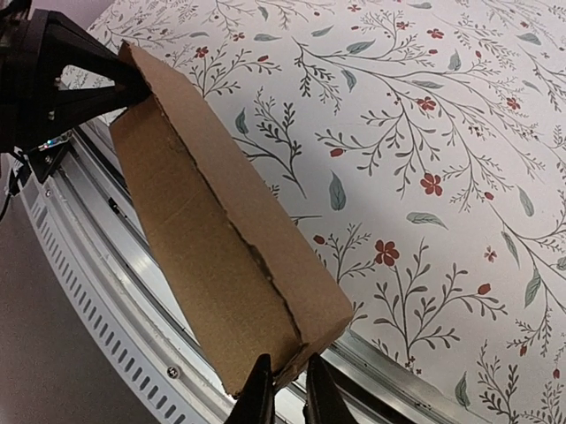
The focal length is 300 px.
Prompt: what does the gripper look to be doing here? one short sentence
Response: It seems to be handling a brown box over a flower-patterned surface.

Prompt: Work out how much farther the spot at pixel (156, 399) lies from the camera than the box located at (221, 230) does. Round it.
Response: 7 cm

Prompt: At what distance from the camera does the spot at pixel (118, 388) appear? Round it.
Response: 22 cm

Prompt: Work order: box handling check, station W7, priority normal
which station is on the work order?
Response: Station W7

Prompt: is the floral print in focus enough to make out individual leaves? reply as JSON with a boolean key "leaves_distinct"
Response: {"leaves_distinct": true}

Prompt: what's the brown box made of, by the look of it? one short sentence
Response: It looks like it's made of cardboard.

